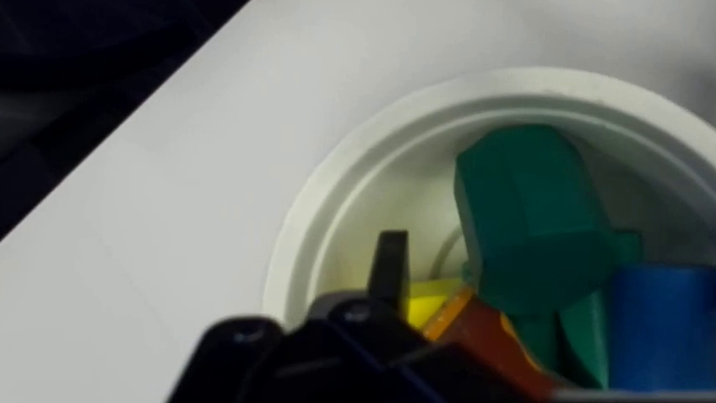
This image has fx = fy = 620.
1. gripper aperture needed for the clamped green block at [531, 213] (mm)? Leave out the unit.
37
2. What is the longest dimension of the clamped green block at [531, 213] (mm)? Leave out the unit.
52
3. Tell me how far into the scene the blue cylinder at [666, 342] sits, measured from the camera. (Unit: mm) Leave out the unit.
156
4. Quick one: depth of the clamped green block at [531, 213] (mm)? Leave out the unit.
156
